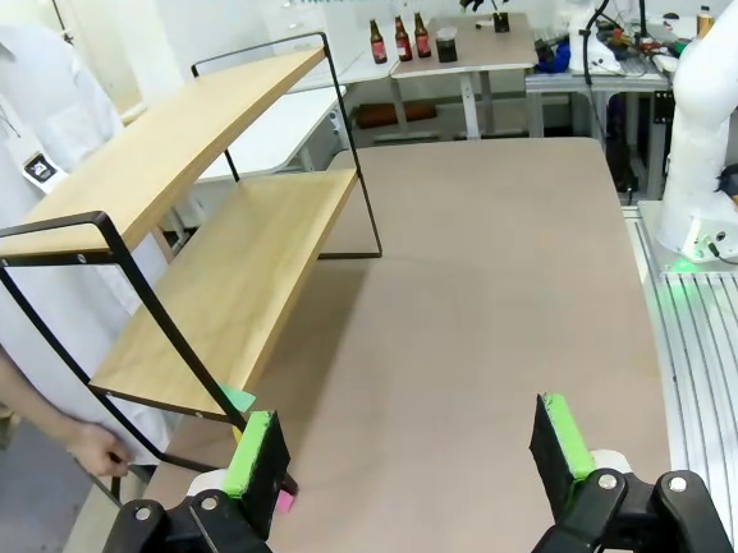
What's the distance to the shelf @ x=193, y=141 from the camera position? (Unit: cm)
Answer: In this image, the depth of the shelf @ x=193, y=141 is roughly 35.1 cm.
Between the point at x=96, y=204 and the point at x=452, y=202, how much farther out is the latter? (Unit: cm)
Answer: The extra depth of the point at x=452, y=202 over the point at x=96, y=204 is 51.0 cm.
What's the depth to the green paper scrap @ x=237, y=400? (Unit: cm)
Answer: Measured from the camera, the green paper scrap @ x=237, y=400 is 37.2 cm away.
